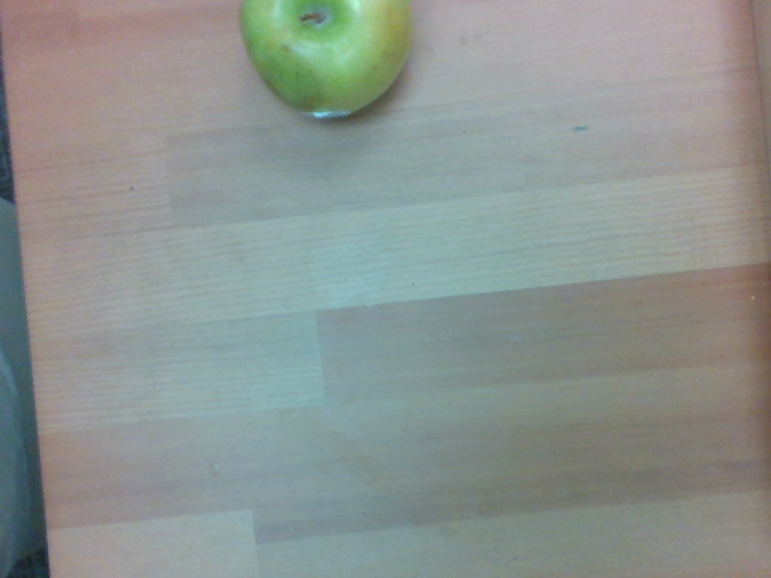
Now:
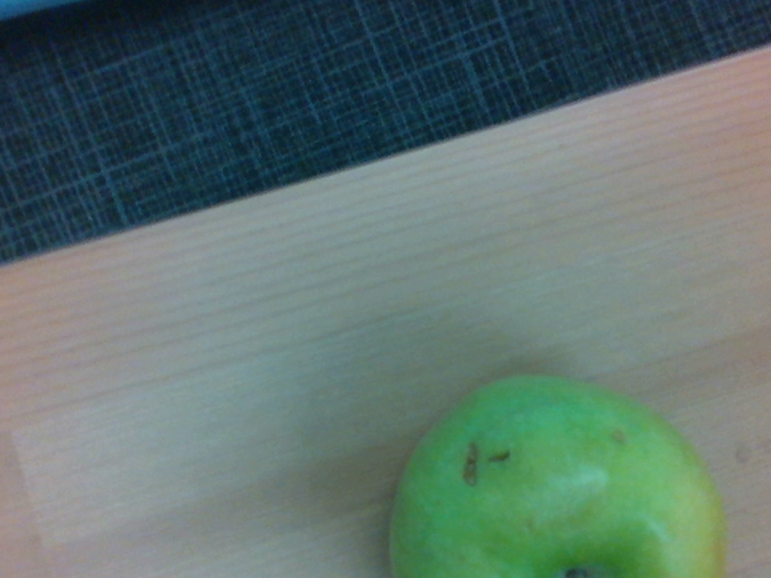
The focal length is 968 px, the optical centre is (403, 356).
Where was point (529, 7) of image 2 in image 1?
out of view
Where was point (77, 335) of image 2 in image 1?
out of view
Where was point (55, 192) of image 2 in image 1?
hidden
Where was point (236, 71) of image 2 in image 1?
out of view
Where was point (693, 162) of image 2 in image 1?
out of view
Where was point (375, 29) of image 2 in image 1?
out of view
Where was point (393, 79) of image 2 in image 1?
out of view
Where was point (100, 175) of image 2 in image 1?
hidden
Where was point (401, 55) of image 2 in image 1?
out of view
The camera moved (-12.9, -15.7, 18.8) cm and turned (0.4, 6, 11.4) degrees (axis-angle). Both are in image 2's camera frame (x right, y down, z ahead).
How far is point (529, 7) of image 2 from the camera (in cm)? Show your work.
Match in image 1: out of view, so can't triangulate
Estimated depth ≈ 64.8 cm
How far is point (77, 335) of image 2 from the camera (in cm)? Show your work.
Match in image 1: out of view, so can't triangulate
Estimated depth ≈ 20.8 cm
